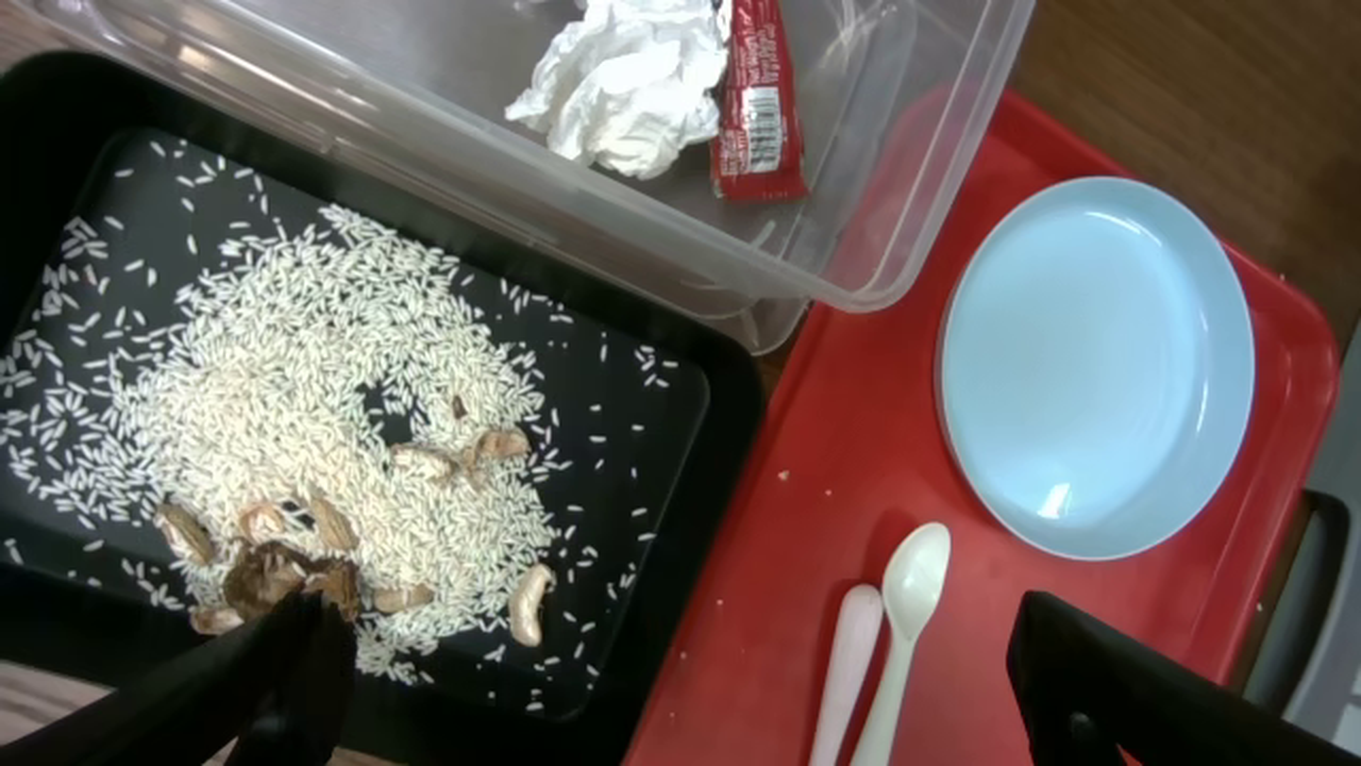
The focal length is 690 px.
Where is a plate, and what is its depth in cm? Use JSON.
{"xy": [1098, 371], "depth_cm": 35.4}
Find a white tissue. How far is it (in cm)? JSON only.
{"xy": [617, 98], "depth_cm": 26.0}
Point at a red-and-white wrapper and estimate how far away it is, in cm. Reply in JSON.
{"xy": [758, 145], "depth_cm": 28.0}
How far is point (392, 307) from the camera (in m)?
0.27
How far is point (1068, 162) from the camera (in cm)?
33.8
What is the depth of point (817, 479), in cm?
31.8
